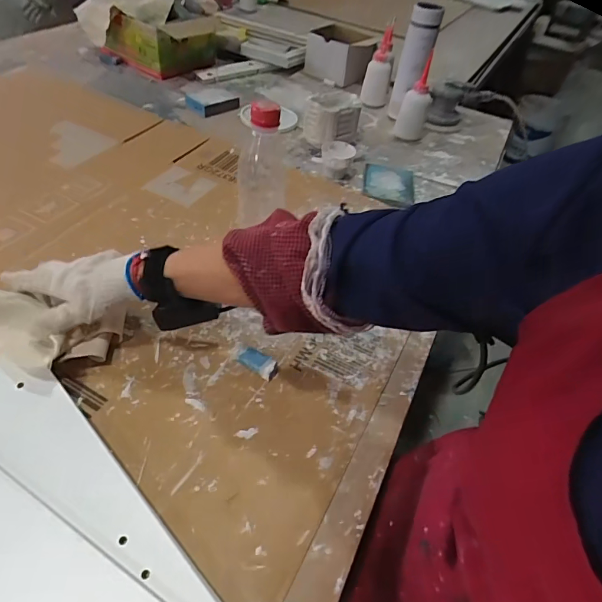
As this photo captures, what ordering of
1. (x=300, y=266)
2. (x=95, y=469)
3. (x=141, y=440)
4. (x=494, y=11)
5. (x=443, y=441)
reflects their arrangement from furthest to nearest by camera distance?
1. (x=494, y=11)
2. (x=443, y=441)
3. (x=141, y=440)
4. (x=95, y=469)
5. (x=300, y=266)

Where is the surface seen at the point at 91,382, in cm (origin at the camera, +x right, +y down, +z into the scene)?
(-22.2, 8.7, 44.5)

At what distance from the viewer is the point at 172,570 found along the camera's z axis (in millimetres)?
322

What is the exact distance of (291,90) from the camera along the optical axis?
1110mm

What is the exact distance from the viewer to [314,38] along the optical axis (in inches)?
41.94

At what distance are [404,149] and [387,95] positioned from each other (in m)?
0.261

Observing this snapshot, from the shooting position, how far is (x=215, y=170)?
2.495 feet

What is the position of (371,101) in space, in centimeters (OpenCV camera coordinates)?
(18.1, -51.2, 109.7)

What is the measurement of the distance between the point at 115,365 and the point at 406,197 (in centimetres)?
56.6

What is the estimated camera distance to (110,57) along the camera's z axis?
104.9 cm

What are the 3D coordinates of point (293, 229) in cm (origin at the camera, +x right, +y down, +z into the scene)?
(-0.6, -5.7, 34.0)

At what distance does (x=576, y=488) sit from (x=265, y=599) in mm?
267

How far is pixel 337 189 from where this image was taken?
76.6 centimetres

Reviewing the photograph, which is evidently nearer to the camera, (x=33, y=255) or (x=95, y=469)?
(x=95, y=469)

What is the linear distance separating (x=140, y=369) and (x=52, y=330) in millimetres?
97

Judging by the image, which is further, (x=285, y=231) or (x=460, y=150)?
(x=460, y=150)

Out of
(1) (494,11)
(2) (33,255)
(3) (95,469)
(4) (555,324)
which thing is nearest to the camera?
(4) (555,324)

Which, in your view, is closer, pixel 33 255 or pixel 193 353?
pixel 193 353

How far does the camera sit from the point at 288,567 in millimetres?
352

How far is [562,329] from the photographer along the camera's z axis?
20.7 cm

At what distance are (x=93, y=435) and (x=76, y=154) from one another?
609 mm

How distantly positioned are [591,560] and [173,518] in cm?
31.7

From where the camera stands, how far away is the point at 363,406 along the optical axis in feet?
1.519
